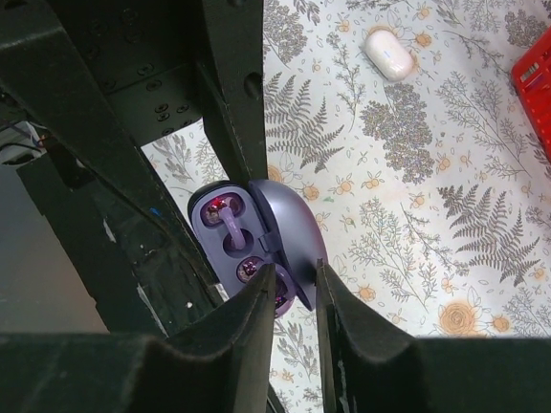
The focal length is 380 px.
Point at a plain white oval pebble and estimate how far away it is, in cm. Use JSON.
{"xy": [392, 60], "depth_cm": 45.9}
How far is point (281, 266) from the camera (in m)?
0.158
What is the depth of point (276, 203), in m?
0.141
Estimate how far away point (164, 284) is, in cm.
44.3
